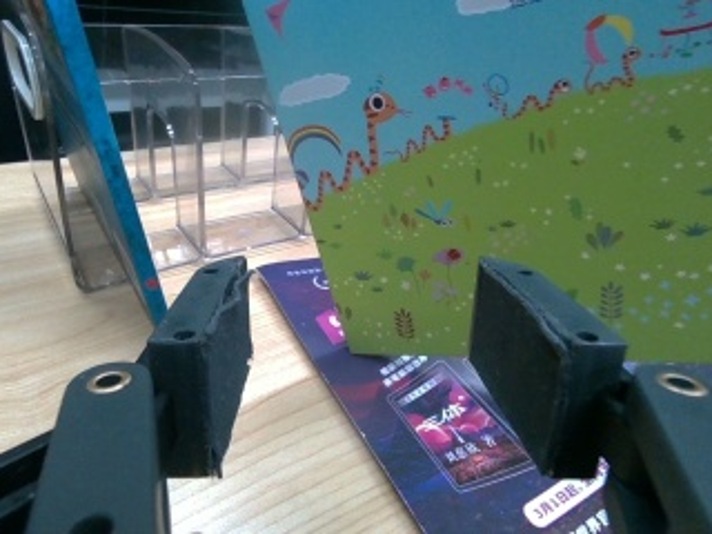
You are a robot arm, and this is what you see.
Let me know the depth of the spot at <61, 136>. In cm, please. 25.1 cm, roughly.
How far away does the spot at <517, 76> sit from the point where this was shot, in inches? I'd say 7.4 in.
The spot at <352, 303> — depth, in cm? Depth: 25.8 cm.
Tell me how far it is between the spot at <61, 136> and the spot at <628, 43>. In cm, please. Straight line: 26.7 cm.
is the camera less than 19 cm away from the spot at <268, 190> No.
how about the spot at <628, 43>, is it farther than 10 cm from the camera Yes.
